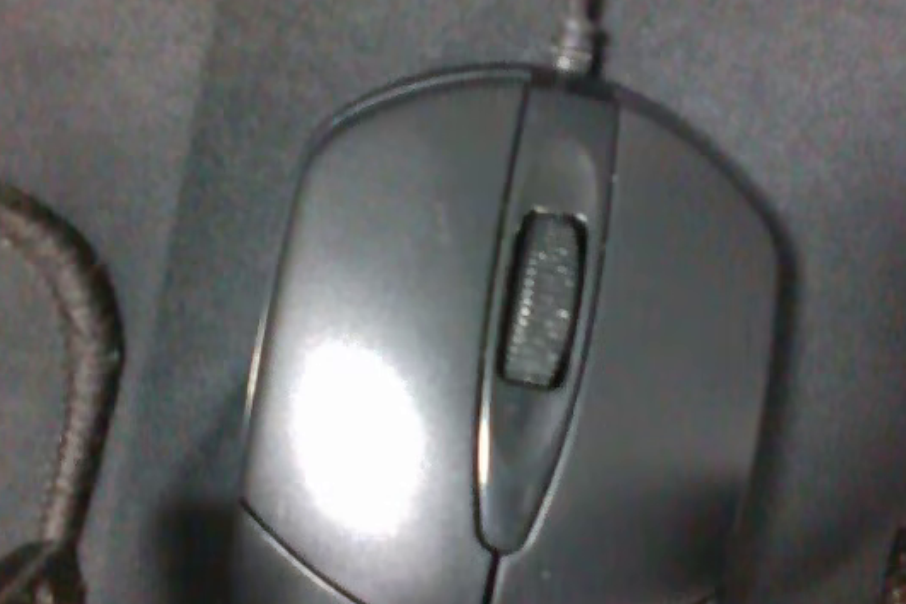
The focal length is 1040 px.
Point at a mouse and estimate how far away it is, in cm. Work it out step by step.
Position in the image: (512, 367)
Endpoints: (250, 396), (758, 442)
Span in pixels = √((758 - 250)² + (442 - 396)²) = 510 px
True span ≈ 5.9 cm
Distance from the camera = focal length × true span / span in pixels = 1040 × 5.9 / 510 = 12.0 cm
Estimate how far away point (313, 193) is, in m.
0.12
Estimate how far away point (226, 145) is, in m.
0.14
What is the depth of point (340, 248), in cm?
11.6
